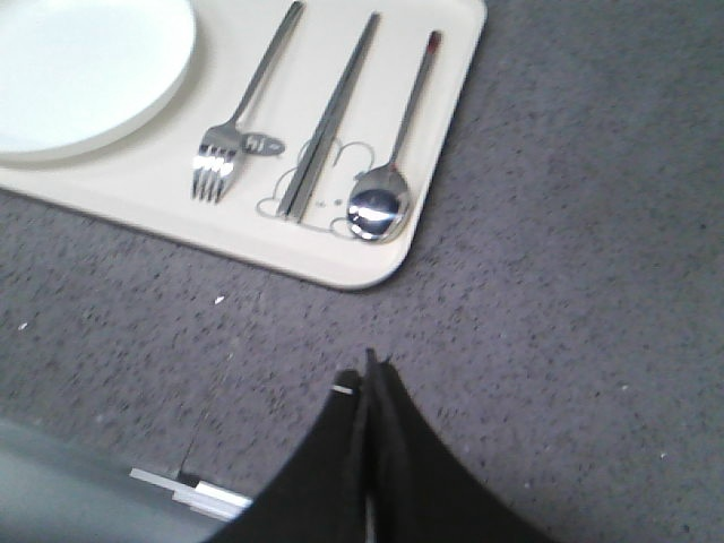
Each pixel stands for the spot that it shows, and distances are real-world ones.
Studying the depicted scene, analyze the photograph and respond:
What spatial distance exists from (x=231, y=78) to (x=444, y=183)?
168 millimetres

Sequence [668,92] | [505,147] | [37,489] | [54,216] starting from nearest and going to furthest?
[37,489], [54,216], [505,147], [668,92]

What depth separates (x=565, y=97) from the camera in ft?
1.276

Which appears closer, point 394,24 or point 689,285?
point 689,285

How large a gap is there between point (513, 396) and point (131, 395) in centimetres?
19.2

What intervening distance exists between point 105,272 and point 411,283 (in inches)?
6.78

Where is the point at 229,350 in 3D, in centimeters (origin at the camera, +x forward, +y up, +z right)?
(29.4, -4.8, -6.8)

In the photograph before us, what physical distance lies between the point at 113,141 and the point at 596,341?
31.4cm

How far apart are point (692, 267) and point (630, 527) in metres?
0.152

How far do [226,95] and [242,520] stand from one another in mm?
357

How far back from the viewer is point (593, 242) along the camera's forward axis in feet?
1.085

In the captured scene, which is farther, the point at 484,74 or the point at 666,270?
the point at 484,74

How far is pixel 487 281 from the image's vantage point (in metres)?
0.317

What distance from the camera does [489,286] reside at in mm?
315

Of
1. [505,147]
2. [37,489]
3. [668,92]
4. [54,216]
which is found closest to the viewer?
[37,489]

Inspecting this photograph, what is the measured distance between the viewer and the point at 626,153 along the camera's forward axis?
1.197ft

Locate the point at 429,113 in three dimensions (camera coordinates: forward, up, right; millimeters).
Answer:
(378, 98, 48)

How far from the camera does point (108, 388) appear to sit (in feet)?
0.929

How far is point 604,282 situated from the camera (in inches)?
12.50

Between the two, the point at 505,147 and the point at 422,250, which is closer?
the point at 422,250

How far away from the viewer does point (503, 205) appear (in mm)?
343

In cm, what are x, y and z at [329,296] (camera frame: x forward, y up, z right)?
(31.1, -2.2, -1.6)

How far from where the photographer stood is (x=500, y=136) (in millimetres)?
371
